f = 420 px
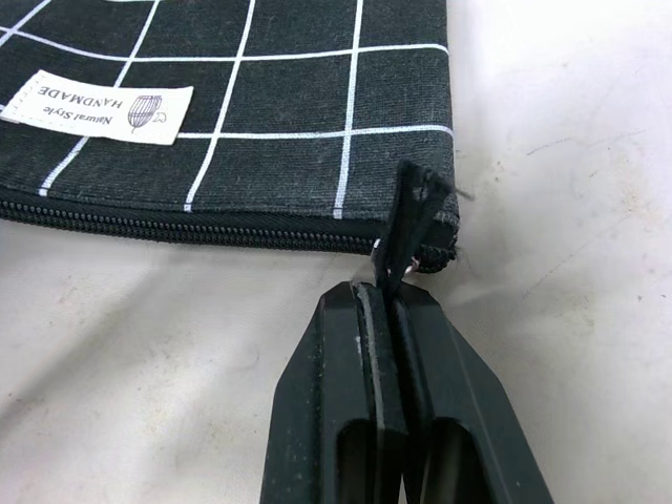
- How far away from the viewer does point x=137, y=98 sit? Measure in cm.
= 14.0
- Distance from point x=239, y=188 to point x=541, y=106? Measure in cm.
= 10.2
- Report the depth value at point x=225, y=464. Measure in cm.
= 10.0
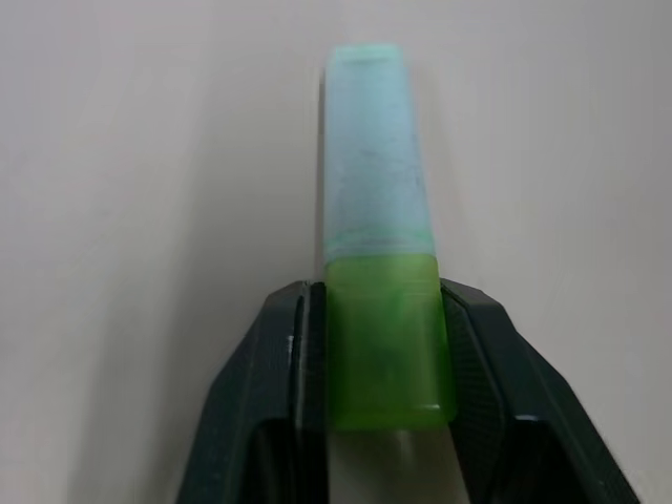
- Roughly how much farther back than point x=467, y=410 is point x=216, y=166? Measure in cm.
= 5.1
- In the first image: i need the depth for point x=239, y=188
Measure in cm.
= 11.6
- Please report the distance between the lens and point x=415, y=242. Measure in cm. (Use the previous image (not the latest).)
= 7.8
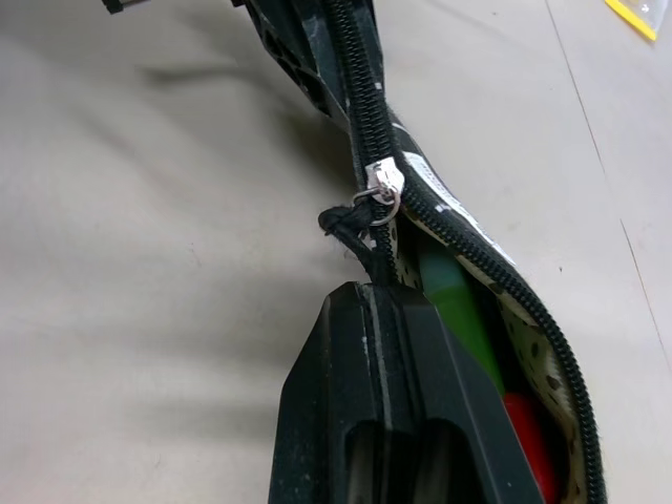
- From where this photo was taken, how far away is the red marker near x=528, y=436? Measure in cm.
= 10.1
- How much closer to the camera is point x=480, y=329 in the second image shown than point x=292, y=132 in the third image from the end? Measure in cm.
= 4.8
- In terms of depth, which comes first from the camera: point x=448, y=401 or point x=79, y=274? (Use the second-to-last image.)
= point x=448, y=401
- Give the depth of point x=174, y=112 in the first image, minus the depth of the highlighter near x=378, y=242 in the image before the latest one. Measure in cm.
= 4.6
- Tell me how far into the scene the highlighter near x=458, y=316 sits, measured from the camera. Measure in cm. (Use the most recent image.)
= 10.6
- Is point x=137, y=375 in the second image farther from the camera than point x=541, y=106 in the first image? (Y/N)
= N.
